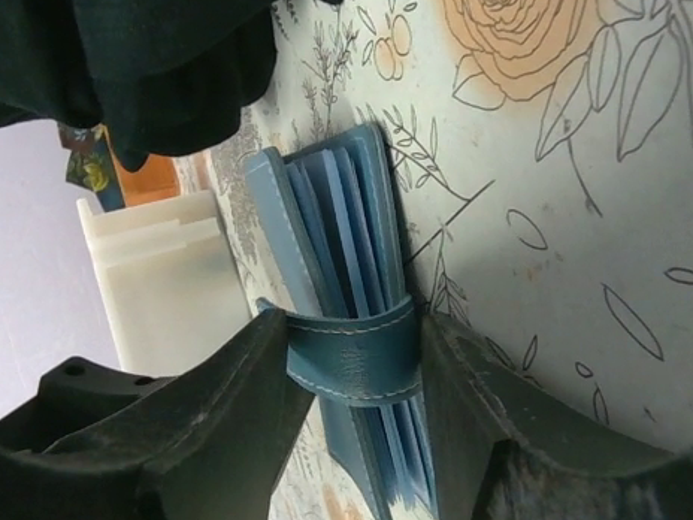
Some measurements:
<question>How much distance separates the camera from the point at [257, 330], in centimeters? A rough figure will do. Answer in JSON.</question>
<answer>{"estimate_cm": 13}</answer>
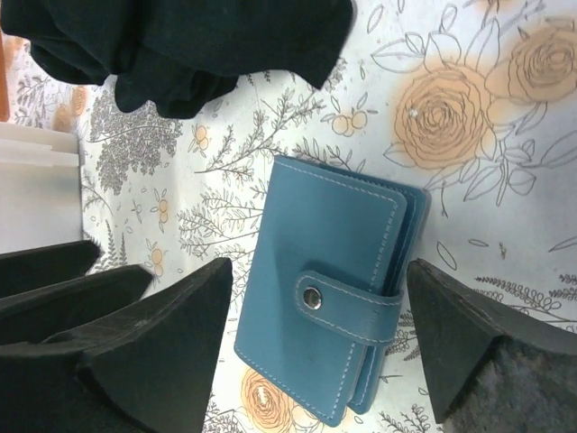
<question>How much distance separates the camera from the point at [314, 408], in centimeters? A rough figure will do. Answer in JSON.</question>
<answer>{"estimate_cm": 17}</answer>
